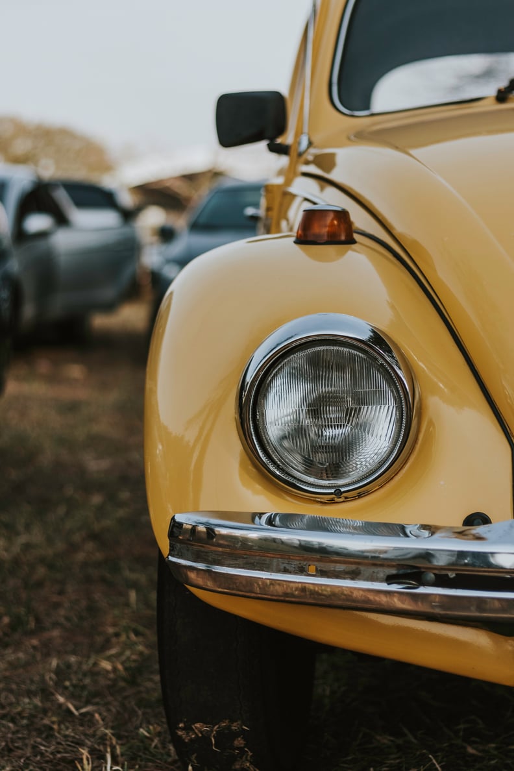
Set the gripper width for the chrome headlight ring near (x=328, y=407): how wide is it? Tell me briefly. Close to 0.22 m.
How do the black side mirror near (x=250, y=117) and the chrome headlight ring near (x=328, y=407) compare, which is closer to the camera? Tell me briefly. The chrome headlight ring, I think.
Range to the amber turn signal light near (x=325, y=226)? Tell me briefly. Approximately 1.69 m.
